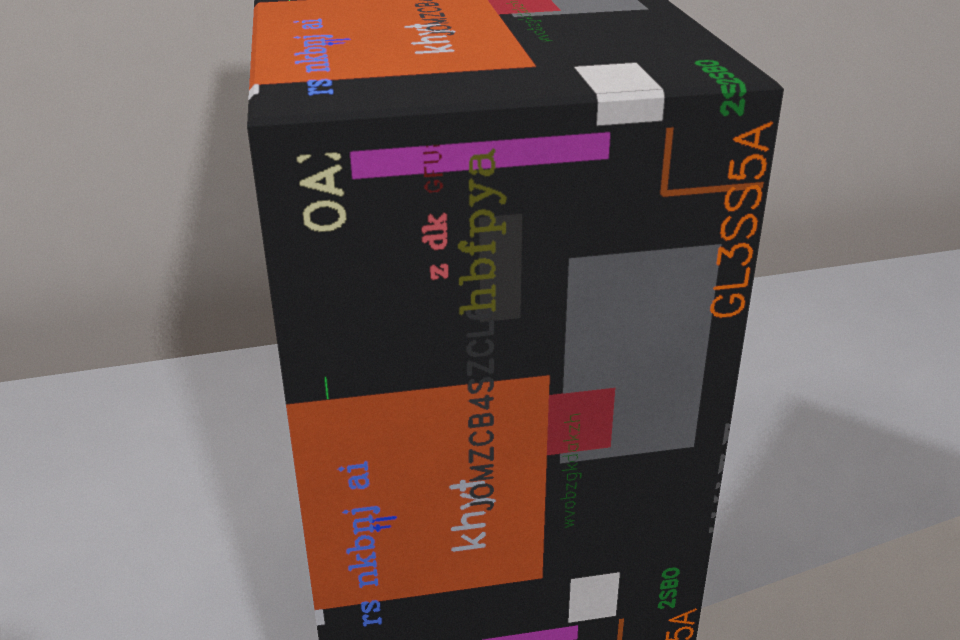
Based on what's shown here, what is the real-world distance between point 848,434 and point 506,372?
11.05 inches

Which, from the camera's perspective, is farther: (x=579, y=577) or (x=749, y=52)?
(x=749, y=52)

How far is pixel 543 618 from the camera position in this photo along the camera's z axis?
0.566 ft

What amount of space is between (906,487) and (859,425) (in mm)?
37

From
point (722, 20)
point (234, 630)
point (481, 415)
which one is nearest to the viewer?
point (481, 415)

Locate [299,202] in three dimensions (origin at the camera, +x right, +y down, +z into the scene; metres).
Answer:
(-0.023, -0.015, 0.124)

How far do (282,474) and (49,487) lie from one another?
84mm

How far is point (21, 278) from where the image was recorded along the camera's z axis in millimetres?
439

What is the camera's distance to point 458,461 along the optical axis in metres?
0.15

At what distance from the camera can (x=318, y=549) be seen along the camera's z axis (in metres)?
0.15

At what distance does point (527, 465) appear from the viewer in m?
0.15

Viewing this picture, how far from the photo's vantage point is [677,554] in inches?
6.70

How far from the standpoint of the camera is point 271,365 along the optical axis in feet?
1.40

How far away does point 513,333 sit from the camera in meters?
0.14

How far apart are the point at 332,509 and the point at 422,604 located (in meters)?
0.03

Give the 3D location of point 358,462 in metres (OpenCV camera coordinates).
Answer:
(-0.018, 0.021, 0.147)

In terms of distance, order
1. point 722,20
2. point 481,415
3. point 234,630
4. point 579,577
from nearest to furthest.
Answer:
point 481,415
point 579,577
point 234,630
point 722,20

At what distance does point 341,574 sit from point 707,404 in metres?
0.06

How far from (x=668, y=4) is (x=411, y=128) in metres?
0.06

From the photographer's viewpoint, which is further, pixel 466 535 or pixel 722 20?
pixel 722 20

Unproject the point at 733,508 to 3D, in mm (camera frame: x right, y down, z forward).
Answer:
(90, 67, 350)

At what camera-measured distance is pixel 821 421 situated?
1.283 ft

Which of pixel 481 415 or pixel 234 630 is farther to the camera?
pixel 234 630
